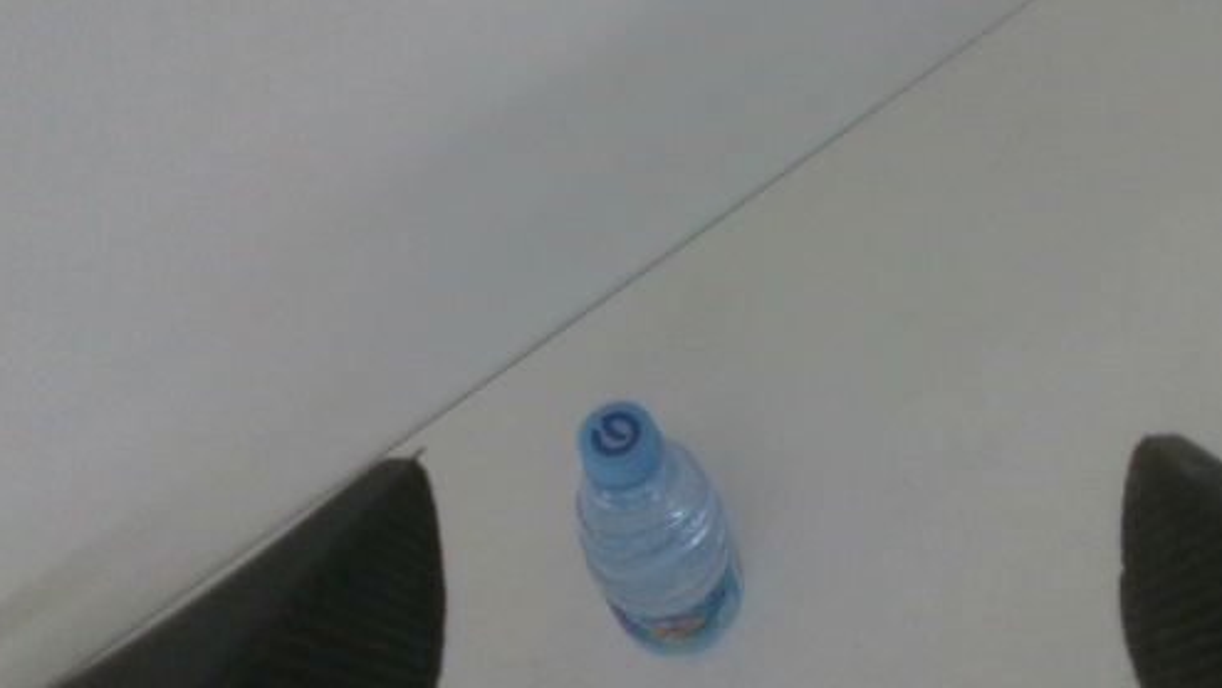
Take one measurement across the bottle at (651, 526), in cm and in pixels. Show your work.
True size ≈ 6.2 cm
Opposite edges: (585, 549), (721, 503)
Apparent size = √((721 − 585)² + (549 − 503)²) = 144 px
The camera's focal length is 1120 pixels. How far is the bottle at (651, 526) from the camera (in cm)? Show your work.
Distance = focal length × true size ÷ apparent size = 1120 × 6.2 ÷ 144 = 48.2 cm
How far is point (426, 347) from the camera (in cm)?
61.9
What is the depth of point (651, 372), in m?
0.66
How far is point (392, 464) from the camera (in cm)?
11.4
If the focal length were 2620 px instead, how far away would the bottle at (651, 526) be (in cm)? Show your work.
Distance = focal length × true size ÷ apparent size = 2620 × 6.2 ÷ 144 = 112.8 cm
